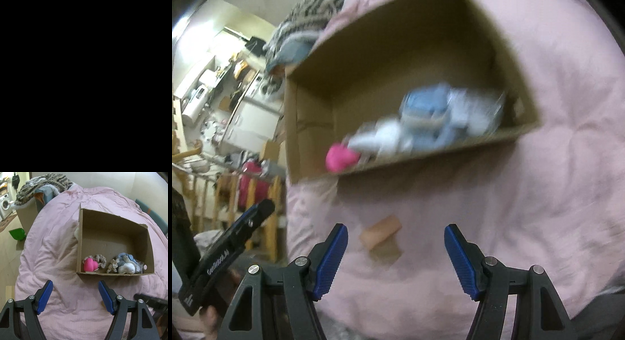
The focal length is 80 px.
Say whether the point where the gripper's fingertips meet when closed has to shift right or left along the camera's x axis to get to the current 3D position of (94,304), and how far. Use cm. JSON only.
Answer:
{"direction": "right", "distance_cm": 4.8}

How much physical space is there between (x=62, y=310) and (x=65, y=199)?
70.9 cm

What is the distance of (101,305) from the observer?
20.2cm

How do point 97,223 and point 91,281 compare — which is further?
point 97,223

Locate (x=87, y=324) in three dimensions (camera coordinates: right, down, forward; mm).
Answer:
(15, 184, 159)

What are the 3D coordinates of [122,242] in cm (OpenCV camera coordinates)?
(17.2, -6.1, 31.8)

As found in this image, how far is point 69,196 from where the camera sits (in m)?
0.66

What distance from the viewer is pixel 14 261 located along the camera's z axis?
2.298ft

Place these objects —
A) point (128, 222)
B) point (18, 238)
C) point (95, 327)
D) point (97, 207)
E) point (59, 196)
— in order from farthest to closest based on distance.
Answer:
point (18, 238), point (97, 207), point (59, 196), point (128, 222), point (95, 327)

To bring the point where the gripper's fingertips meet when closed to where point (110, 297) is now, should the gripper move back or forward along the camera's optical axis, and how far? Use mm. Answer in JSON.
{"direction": "back", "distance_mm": 56}

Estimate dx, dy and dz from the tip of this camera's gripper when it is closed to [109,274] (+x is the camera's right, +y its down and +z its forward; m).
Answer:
(0.074, 0.002, 0.047)

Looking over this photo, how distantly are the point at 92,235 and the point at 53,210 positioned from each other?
280 mm

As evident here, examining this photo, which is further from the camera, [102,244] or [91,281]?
[102,244]

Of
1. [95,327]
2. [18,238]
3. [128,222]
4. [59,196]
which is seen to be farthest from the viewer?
[18,238]

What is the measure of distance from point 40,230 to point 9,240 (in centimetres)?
119.7

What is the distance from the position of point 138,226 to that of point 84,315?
356 millimetres

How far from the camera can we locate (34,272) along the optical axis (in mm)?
238

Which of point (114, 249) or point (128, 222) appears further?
point (114, 249)

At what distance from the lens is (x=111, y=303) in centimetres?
6.5

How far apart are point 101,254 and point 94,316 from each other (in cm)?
21.1

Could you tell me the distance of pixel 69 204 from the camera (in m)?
0.51

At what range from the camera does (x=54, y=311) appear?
0.568 ft

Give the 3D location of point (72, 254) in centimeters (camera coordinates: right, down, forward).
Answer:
(-4.0, -0.6, 28.3)

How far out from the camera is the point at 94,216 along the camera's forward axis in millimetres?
236

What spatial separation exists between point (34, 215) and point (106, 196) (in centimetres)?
111.1

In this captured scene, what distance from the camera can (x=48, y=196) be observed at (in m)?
0.39

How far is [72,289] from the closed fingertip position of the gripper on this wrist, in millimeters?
97
